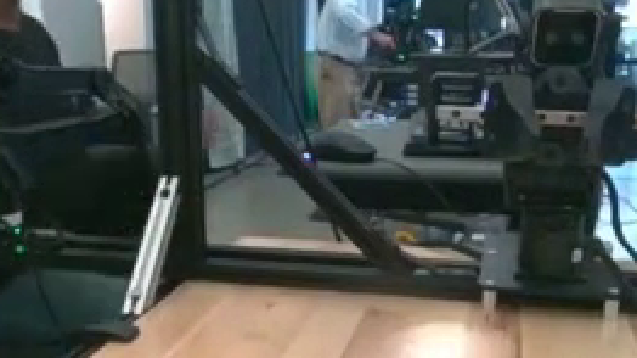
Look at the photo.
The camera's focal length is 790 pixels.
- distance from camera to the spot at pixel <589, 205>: 721 mm.
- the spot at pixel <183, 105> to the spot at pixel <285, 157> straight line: 111 mm.
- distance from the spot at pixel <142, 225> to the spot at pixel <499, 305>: 416 mm.
